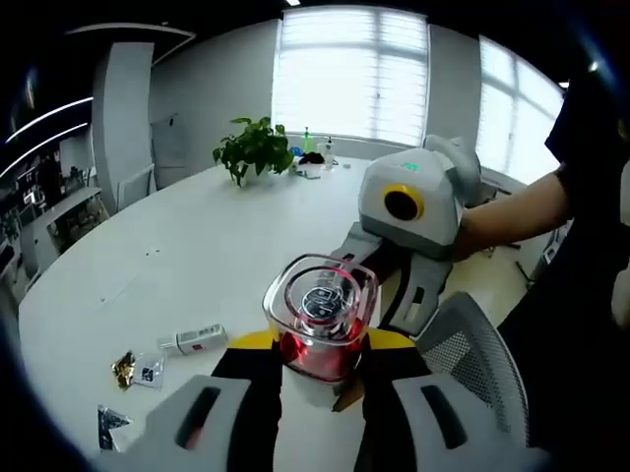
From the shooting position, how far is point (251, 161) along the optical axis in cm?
82.4

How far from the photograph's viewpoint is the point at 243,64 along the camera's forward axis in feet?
6.012

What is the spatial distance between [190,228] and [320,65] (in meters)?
2.292

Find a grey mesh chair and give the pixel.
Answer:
(472, 343)

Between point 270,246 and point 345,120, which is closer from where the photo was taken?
point 270,246

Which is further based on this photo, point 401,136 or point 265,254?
point 401,136

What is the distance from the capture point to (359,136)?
2.131m

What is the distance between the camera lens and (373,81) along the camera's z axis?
1767 mm

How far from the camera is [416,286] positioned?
0.431ft

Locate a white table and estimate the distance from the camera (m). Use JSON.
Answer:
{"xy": [197, 256], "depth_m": 0.470}

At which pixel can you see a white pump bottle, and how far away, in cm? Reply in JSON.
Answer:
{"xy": [329, 155], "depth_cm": 149.8}

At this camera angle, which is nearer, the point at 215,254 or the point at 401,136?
the point at 215,254

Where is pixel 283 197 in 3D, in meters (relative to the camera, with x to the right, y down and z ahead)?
(-0.152, -0.159, 0.843)

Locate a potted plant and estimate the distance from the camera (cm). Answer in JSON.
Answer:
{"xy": [253, 147], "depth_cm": 80.7}

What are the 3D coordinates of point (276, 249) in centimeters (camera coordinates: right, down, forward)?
(-11.2, 3.5, 52.3)

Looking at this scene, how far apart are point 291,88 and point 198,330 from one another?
8.315 feet

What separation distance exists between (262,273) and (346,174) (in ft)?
3.159

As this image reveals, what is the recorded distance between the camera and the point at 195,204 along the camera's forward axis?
0.758 meters

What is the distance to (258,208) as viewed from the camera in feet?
2.405

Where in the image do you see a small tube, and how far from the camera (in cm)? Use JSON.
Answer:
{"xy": [193, 341], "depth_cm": 24.5}

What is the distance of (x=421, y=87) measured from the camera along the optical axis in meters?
1.656

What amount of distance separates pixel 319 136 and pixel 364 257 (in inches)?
92.19
